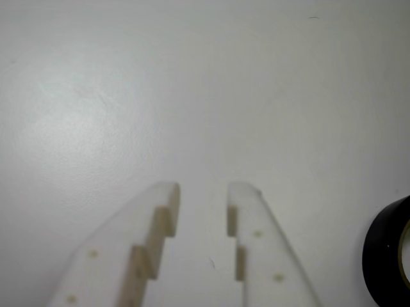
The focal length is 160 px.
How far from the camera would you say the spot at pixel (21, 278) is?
211 millimetres
